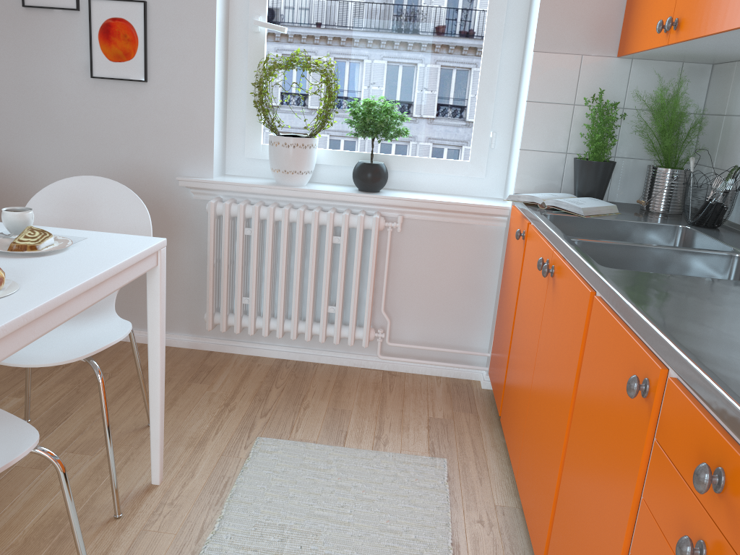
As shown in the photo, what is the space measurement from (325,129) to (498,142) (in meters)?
0.77

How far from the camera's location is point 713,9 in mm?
1645

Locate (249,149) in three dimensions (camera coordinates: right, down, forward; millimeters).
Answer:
(-462, -550, 2923)

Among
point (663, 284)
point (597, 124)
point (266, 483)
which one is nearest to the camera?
point (663, 284)

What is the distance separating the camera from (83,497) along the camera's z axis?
6.17 feet

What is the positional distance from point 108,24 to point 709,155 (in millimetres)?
2441

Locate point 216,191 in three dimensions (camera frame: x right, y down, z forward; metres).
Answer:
(-0.59, -0.34, 2.81)

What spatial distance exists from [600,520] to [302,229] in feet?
5.77

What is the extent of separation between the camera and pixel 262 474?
205 cm

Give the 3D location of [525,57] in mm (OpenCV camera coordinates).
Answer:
(720, -877, 2637)

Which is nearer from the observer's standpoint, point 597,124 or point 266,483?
point 266,483

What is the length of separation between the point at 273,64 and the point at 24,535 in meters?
1.93

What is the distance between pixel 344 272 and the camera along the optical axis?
8.92 feet

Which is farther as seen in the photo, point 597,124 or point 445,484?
point 597,124

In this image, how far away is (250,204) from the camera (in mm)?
2755

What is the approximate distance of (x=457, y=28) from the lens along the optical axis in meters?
2.71

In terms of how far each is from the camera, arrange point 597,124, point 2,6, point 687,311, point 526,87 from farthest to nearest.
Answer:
point 2,6 > point 526,87 > point 597,124 > point 687,311

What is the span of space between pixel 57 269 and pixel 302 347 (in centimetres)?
164

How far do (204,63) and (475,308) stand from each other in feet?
5.15

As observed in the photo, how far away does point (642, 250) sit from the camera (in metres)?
1.76

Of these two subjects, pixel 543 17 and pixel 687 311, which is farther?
pixel 543 17

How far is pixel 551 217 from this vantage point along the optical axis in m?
2.15

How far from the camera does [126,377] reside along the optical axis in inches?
105
